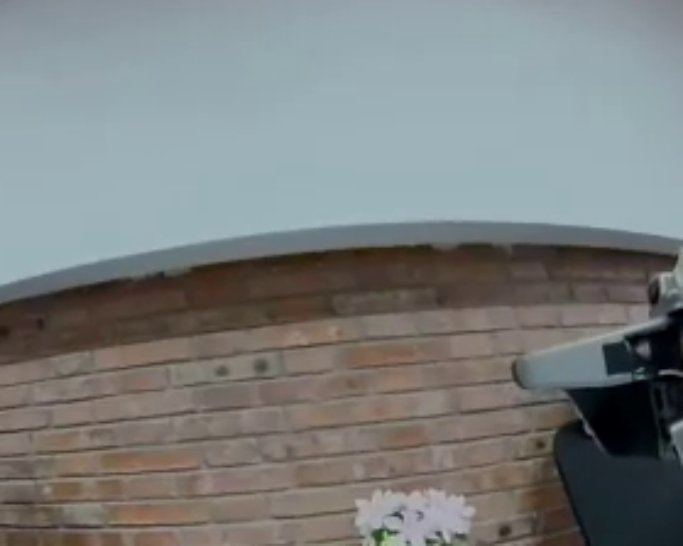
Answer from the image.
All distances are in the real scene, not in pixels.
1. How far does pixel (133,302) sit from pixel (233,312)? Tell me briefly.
Just about 24.1 cm.
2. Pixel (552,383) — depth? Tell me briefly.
It's roughly 22.3 cm from the lens.
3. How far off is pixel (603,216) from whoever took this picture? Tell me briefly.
Pixel (603,216) sits about 86.2 cm away.
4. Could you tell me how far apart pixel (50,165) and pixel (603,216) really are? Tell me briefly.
Roughly 129.6 cm in a straight line.
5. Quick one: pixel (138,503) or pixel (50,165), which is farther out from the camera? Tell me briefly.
Looks like pixel (50,165).
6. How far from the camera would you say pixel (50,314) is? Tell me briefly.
Roughly 74.8 cm.
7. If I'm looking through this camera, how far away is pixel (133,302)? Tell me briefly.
Approximately 78.0 cm.
